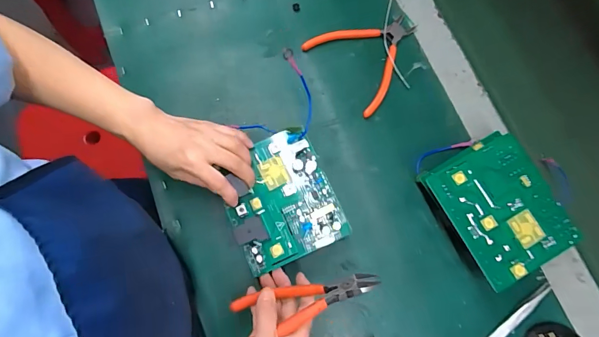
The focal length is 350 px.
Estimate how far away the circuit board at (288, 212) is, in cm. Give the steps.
Edge pixels: (255, 142), (307, 255)
Physical span ≈ 13.2 cm
Span in the image = √((307 − 255)² + (255 − 142)²) = 124 px
Depth = focal length × physical span ÷ span in the image = 350 × 13.2 ÷ 124 = 37.3 cm
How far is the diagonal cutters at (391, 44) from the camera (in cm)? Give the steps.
Edge pixels: (305, 41), (372, 115)
Physical span ≈ 13.4 cm
Span in the image = √((372 − 305)² + (115 − 41)²) = 100 px
Depth = focal length × physical span ÷ span in the image = 350 × 13.4 ÷ 100 = 46.9 cm
